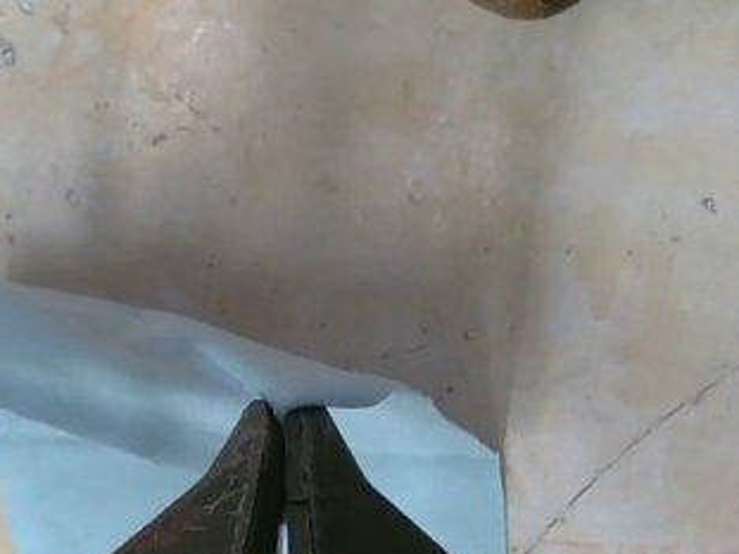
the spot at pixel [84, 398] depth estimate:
7 in
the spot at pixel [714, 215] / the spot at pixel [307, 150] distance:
3 in
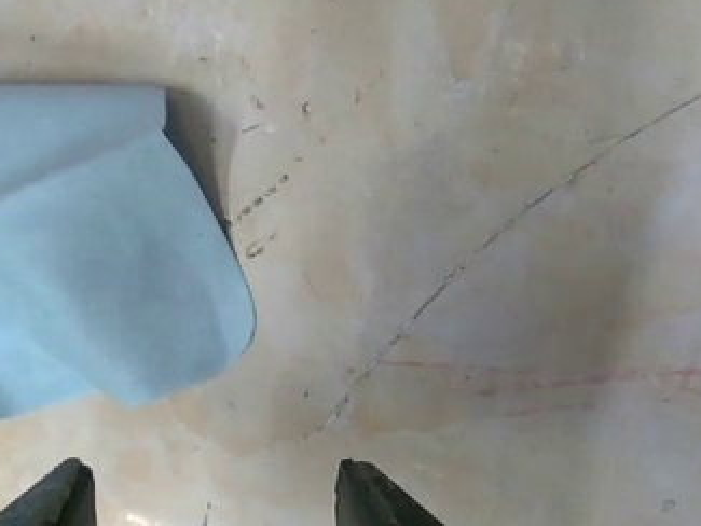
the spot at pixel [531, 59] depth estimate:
6 in
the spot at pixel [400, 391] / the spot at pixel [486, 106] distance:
2 in
